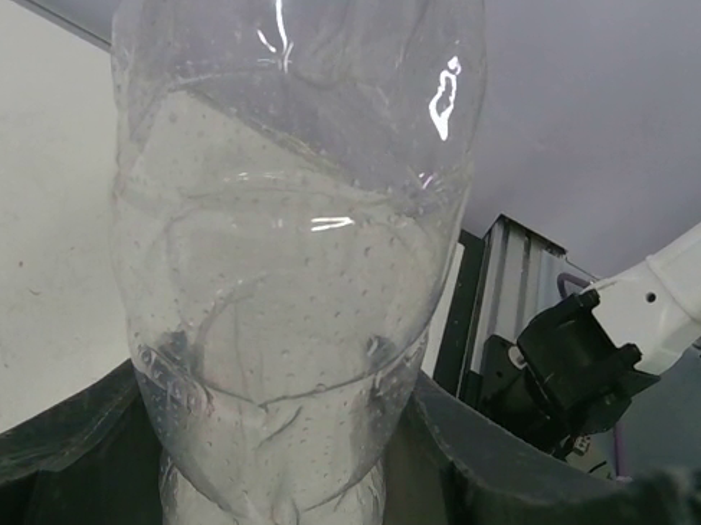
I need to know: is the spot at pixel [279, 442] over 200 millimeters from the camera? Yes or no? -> No.
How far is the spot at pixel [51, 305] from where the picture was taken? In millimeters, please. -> Around 443 millimeters.
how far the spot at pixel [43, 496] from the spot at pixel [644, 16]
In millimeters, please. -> Around 677 millimeters.
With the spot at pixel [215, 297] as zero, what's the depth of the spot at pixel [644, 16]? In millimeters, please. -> Around 526 millimeters.
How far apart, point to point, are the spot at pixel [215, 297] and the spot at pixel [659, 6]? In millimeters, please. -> Around 646 millimeters.
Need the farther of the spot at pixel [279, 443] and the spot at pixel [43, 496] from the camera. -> The spot at pixel [279, 443].
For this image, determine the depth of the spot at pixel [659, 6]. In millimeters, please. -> Around 602 millimeters.
